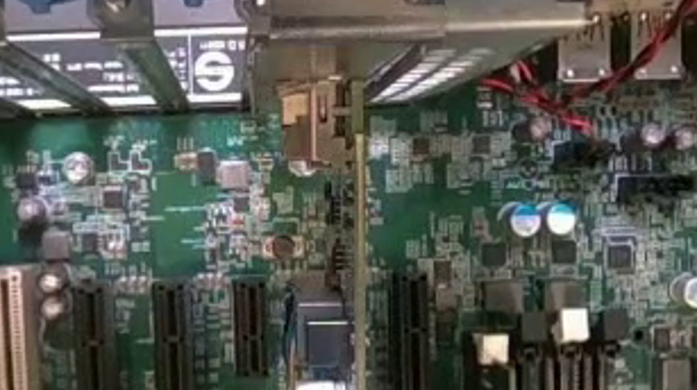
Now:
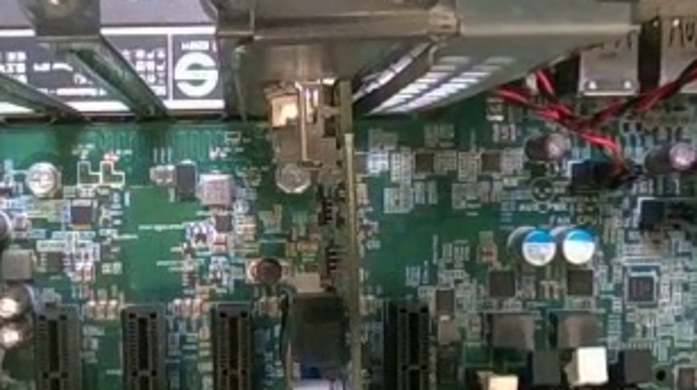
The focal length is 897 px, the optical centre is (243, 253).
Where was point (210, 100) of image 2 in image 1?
[227, 94]
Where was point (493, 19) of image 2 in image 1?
[474, 18]
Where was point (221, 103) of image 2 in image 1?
[238, 96]
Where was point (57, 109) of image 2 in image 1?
[91, 104]
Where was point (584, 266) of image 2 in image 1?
[567, 237]
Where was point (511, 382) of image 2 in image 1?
[503, 339]
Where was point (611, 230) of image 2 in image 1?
[591, 204]
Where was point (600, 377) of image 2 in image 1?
[583, 335]
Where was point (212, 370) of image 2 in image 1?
[233, 337]
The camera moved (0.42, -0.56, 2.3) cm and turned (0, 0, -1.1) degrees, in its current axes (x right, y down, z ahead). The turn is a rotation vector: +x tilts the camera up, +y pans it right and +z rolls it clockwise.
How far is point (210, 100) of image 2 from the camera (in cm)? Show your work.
In image 1: (227, 94)
Lens distortion: small
Corrected for the turn = (227, 94) rotated by (0, 0, 1.1) degrees = (230, 94)
Shift in x = 230 - 210 = 20 px
Pixels from centre = 230 - 243 = -13 px
Depth = (focal length * move right - pixels from centre * move ahead) / shift = (897 * 0.42 - (-13) * 2.3) / 20 = (376.74 - (-29.9)) / 20 = 406.64 / 20 = 20.3 cm
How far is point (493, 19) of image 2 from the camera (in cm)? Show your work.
In image 1: (474, 18)
Lens distortion: small
Corrected for the turn = (474, 18) rotated by (0, 0, 1.1) degrees = (478, 22)
Shift in x = 478 - 493 = -15 px
Pixels from centre = 478 - 243 = 235 px
Depth = (focal length * move right - pixels from centre * move ahead) / shift = (897 * 0.42 - 235 * 2.3) / (-15) = (376.74 - 540.5) / (-15) = -163.76 / (-15) = 10.9 cm
